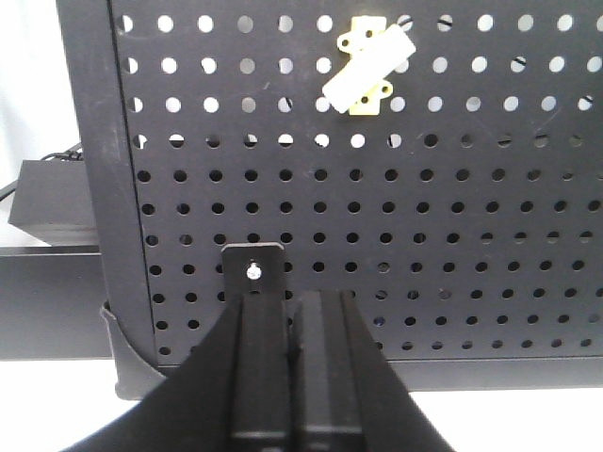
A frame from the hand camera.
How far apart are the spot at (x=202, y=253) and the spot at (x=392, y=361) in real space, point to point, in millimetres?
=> About 116 millimeters, straight-line.
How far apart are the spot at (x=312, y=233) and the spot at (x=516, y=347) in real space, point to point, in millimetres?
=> About 127 millimeters, straight-line.
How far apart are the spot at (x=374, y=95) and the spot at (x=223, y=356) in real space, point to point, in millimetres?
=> About 135 millimeters, straight-line.
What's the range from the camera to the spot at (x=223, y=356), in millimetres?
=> Somewhere near 81 millimeters.
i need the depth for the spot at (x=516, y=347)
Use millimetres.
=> Close to 244 millimeters.
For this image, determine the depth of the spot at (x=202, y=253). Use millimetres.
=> 221 millimeters or so.
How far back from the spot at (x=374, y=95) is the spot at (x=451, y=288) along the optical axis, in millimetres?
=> The gap is 43 millimeters.
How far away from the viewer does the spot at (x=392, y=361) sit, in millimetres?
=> The camera is 247 millimeters from the spot at (x=392, y=361).
